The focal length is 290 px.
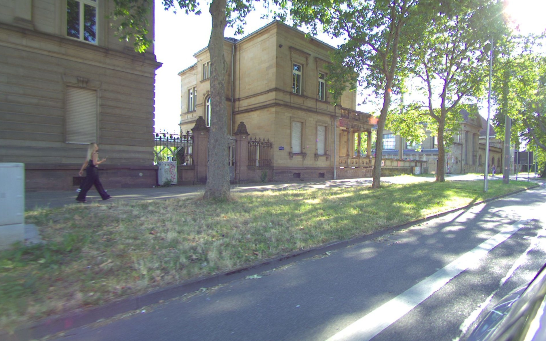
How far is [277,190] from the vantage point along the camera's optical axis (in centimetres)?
1264

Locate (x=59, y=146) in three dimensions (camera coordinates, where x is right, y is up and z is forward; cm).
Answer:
(-795, 88, 1055)

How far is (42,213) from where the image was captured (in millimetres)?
6138

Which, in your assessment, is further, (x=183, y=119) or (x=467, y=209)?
(x=183, y=119)

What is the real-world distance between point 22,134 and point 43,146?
68 cm

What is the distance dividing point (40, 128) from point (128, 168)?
3243 mm

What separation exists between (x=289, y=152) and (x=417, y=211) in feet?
34.3

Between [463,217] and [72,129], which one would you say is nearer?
[463,217]

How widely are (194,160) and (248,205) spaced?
732 centimetres

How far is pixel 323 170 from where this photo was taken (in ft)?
68.7

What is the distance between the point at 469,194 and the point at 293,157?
31.8 ft

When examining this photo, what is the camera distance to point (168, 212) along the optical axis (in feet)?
22.6

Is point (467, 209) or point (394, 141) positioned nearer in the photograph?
point (467, 209)

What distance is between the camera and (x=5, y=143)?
31.4 feet

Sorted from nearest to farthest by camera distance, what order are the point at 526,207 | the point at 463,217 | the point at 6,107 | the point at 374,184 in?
the point at 463,217 → the point at 6,107 → the point at 526,207 → the point at 374,184

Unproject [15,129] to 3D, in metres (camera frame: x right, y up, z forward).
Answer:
(-8.84, 1.37, 9.72)

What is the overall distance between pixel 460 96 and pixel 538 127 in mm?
45084

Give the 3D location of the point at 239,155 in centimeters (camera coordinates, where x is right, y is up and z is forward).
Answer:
(-190, 79, 1604)

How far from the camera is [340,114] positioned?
72.6ft

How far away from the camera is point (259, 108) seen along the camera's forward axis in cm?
1875

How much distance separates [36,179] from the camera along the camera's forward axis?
10087 millimetres

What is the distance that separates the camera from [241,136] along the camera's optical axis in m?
16.0

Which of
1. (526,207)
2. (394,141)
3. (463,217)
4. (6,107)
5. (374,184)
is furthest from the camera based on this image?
(394,141)
